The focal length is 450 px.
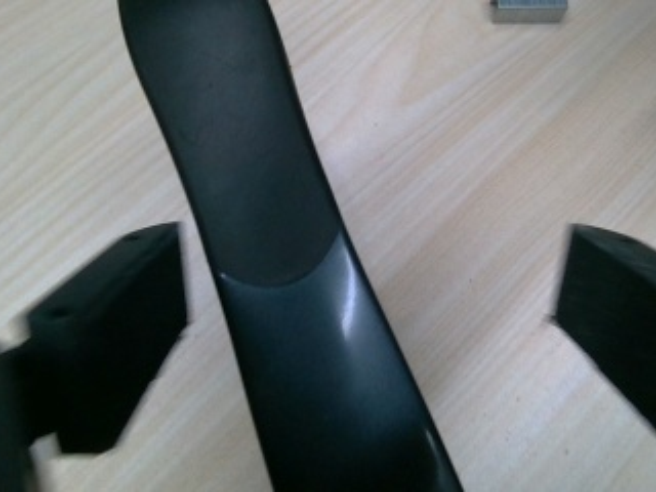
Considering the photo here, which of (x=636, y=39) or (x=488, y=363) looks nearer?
(x=488, y=363)

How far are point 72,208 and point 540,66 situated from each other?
0.23m

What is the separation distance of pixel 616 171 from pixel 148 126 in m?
0.21

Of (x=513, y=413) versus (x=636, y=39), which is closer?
(x=513, y=413)

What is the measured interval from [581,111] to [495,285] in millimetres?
95

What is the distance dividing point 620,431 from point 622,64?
167 millimetres

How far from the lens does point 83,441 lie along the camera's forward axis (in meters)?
0.07

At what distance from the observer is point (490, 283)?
17.8cm

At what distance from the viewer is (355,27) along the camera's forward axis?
221 mm

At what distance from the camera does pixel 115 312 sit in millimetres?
72

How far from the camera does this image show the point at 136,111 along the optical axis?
211 millimetres

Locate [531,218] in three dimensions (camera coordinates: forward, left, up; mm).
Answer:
(186, -87, 12)

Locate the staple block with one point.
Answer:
(527, 9)

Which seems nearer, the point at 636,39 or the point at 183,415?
the point at 183,415

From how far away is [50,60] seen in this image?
223mm

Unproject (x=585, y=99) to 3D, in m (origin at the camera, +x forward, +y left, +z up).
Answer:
(0.202, -0.120, 0.068)

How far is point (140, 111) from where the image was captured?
8.32 inches

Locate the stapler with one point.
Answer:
(269, 255)

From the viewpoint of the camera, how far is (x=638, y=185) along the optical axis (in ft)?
0.62
